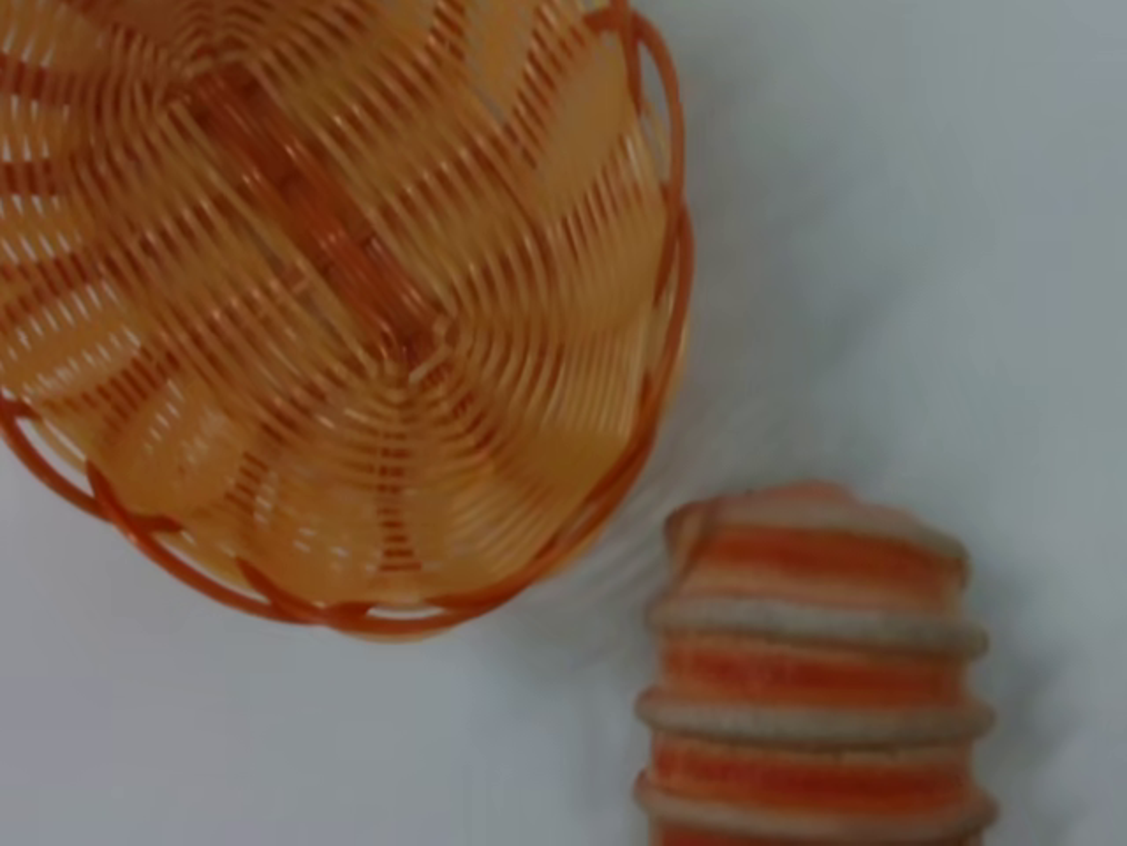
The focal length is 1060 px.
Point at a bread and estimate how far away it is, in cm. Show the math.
Pixel: (809, 704)
Edges: (657, 664), (972, 664)
Size in the image = 972 - 657 = 315 px
Actual size: about 5.3 cm
Distance from the camera = focal length * actual size / size in the image = 1060 * 5.3 / 315 = 17.8 cm
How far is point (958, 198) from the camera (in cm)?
22.2
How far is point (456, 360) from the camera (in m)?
0.208
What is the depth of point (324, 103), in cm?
22.0
